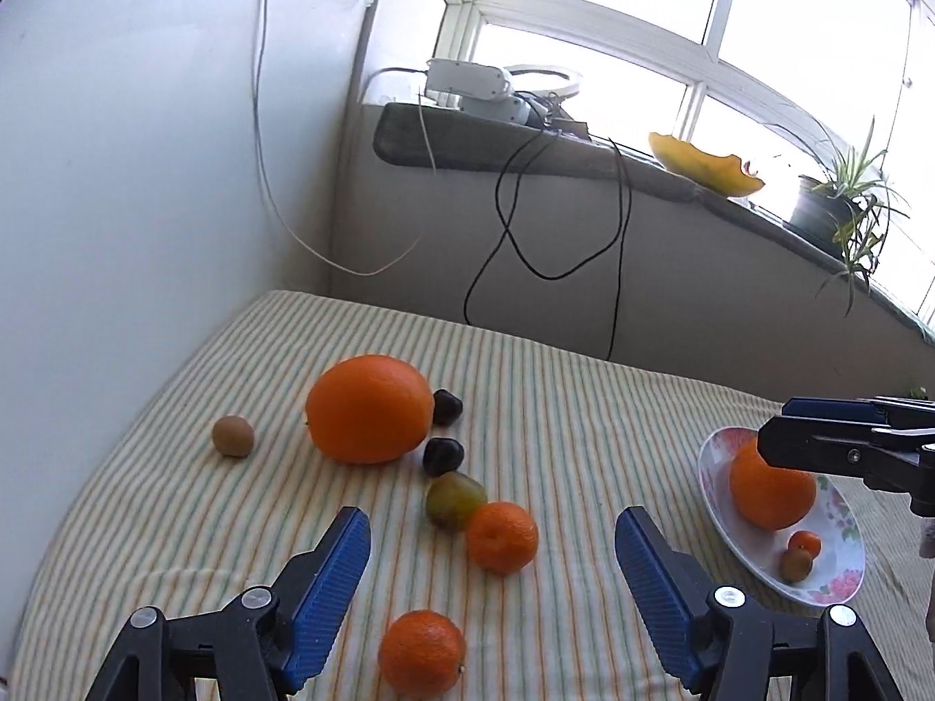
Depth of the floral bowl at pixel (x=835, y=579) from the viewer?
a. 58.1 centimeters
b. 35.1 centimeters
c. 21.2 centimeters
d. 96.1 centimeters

c.

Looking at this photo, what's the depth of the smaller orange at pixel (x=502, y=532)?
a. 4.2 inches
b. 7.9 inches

b.

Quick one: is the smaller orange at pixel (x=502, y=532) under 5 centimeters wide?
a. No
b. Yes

b.

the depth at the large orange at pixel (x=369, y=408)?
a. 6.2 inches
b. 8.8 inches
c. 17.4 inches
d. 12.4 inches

b.

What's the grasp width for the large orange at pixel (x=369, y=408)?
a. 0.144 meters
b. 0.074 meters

b.

